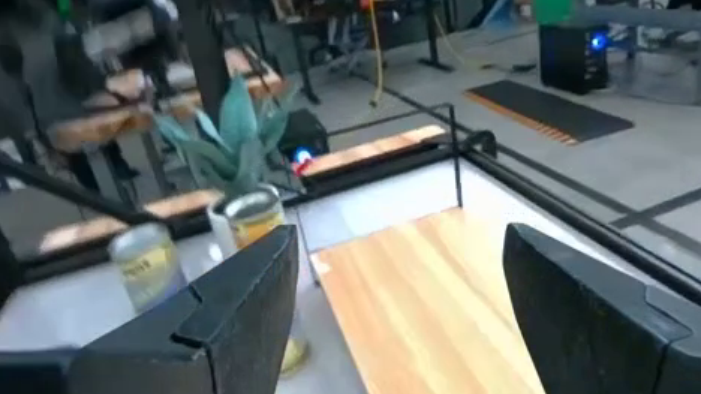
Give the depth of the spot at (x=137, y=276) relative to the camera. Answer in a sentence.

The spot at (x=137, y=276) appears at a camera distance of 55.9 cm.

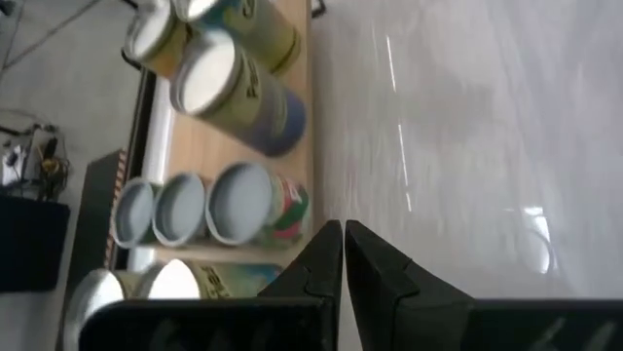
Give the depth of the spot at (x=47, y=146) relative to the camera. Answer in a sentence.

The spot at (x=47, y=146) appears at a camera distance of 274.1 cm.

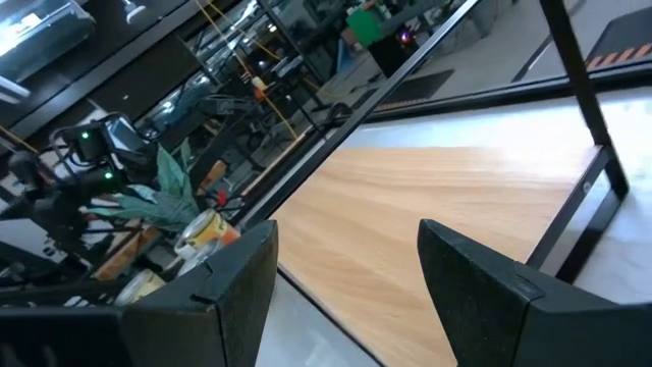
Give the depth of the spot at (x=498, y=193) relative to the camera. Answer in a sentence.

The spot at (x=498, y=193) appears at a camera distance of 24.0 cm.

